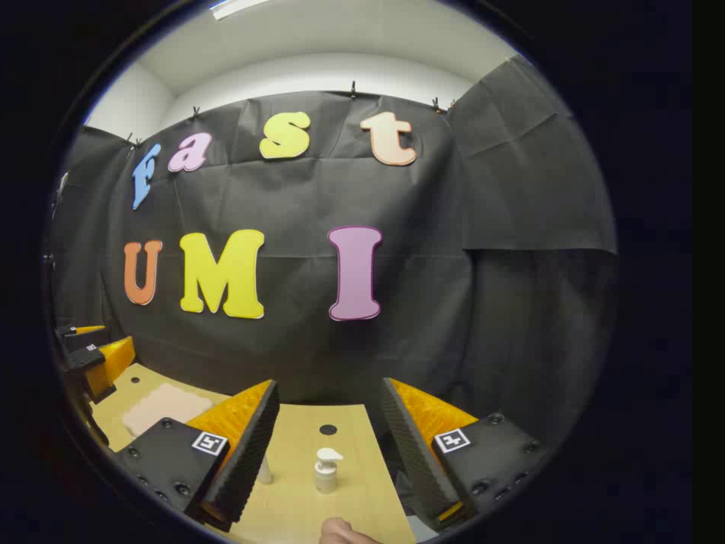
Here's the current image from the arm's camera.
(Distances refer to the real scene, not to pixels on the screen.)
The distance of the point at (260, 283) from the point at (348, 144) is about 26.7 in.
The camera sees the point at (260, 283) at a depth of 30.2 in.
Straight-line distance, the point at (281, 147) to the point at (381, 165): 15.6 in.
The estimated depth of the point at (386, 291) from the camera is 32.5 in.
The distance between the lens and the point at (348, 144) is 33.5 in.
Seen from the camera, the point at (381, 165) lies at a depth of 33.7 in.
